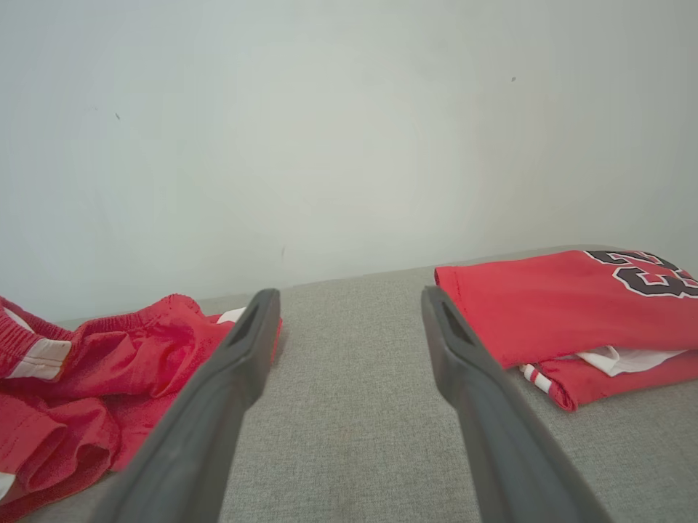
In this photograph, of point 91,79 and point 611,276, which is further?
point 91,79

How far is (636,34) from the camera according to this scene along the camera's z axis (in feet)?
1.550

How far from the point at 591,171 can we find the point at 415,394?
0.495 meters

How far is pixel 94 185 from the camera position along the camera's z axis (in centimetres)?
57.5

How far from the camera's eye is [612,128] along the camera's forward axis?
0.514 metres

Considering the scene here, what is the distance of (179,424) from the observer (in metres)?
0.065

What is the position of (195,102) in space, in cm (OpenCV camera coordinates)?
(-21.7, -22.6, 53.0)

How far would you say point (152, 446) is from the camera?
0.200ft

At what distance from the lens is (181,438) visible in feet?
0.205

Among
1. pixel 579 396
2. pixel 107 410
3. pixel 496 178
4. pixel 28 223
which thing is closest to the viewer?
pixel 579 396

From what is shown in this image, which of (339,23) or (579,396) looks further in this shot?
(339,23)

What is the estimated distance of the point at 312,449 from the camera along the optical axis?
0.218 metres

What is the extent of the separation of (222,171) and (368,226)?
0.239 metres

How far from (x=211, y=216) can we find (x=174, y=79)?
0.642 ft

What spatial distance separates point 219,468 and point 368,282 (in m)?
0.366

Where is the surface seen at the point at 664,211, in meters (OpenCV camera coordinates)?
(0.513, -0.083, 0.551)

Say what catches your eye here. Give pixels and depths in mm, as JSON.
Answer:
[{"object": "garment", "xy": [80, 406], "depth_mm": 230}, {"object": "jersey", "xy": [588, 306], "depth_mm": 257}]

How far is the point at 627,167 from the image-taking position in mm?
531
